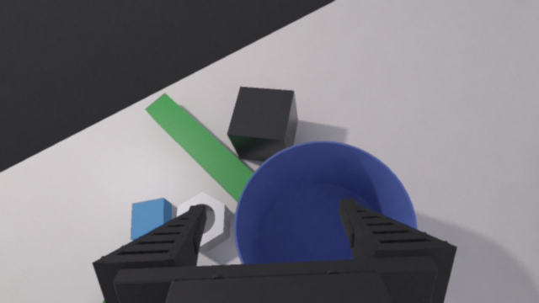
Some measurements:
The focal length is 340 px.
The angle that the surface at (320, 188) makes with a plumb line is 90 deg.
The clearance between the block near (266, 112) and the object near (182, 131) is 0.004 m.
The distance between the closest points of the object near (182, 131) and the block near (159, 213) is 0.040 m.
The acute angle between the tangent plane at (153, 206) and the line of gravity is 90 deg.
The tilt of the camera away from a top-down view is 27 deg.
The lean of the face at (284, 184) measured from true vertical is 2 deg.
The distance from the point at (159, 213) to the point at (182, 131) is 0.075 m.
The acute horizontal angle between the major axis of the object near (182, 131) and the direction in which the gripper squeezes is 47 deg.
